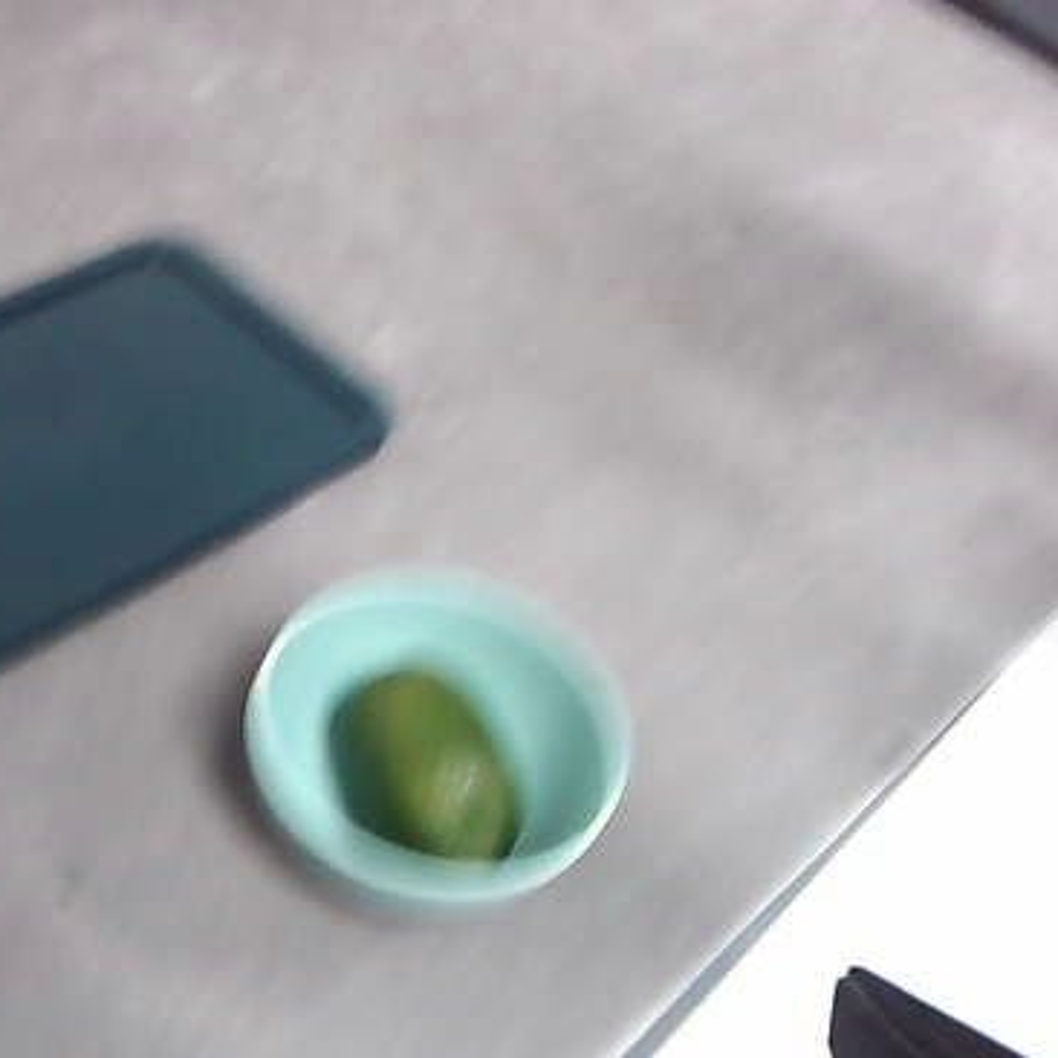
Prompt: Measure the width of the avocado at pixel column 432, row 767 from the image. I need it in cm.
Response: 5.6 cm

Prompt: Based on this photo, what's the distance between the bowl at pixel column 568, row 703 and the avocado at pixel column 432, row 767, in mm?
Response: 56 mm

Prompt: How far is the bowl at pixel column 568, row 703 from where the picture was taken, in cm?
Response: 45.1 cm

